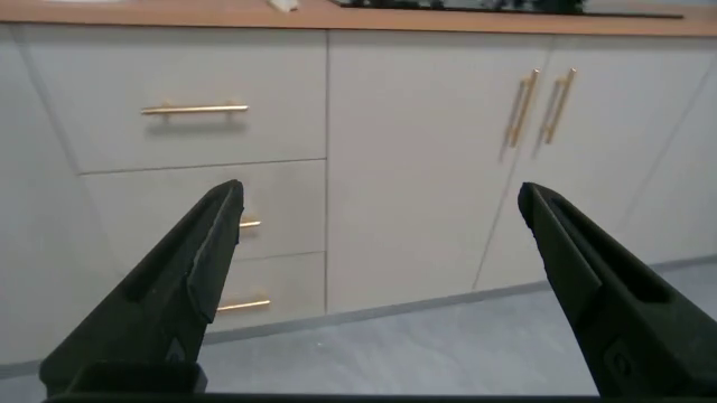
what is distance between point (225, 141) and point (469, 142)
[a] 0.81 metres
[b] 2.64 metres
[c] 0.45 metres
[d] 1.46 metres
Answer:
c
Estimate the real-world distance between point (345, 322) and point (375, 191).
[a] 0.12 metres
[b] 0.46 metres
[c] 0.90 metres
[d] 0.23 metres
Answer:
b
What's the camera's distance to point (355, 268)?
[a] 0.83 metres
[b] 1.80 metres
Answer:
a
Depth to point (545, 88), please.
[a] 0.17 metres
[b] 0.43 metres
[c] 0.27 metres
[d] 0.69 metres
Answer:
d
Is point (225, 141) nearer to the point the photo was taken from than point (375, 191)?
[a] Yes
[b] No
Answer:
a
